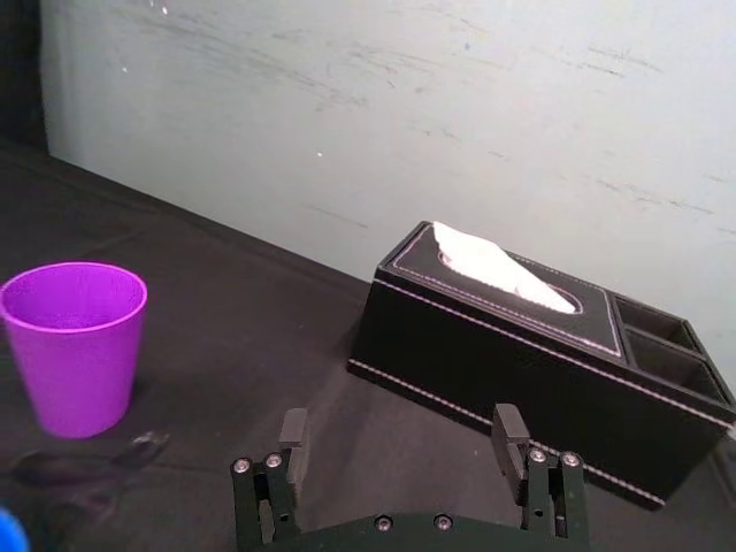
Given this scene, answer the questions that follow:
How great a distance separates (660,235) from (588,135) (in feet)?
0.544

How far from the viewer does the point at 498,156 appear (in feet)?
2.073

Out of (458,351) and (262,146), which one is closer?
(458,351)

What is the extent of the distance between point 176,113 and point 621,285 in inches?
30.61

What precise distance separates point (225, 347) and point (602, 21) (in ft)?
1.852

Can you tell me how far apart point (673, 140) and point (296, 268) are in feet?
1.598

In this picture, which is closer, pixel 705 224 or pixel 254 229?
pixel 705 224

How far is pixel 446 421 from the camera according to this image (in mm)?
333

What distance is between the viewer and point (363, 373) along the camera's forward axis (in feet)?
1.141

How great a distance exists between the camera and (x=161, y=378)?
0.299 metres

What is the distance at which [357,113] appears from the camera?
67.9 cm

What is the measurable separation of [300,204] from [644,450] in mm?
616

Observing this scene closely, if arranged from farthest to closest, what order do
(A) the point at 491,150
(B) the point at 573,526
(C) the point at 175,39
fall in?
(C) the point at 175,39 → (A) the point at 491,150 → (B) the point at 573,526

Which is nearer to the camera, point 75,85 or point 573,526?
point 573,526

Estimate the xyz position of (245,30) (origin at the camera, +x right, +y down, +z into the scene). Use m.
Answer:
(-0.196, -0.390, 0.693)

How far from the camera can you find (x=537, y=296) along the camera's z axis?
0.324 metres

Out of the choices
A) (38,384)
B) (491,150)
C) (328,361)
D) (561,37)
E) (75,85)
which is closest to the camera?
(38,384)

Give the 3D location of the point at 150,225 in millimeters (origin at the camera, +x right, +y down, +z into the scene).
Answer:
(-233, -60, 472)

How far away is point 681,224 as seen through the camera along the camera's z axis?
0.586 metres

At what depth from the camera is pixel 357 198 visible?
28.75 inches

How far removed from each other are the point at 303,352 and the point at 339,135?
17.52 inches

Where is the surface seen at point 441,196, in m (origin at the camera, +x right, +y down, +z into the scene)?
(0.103, -0.131, 0.680)

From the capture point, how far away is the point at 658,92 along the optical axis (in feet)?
1.783
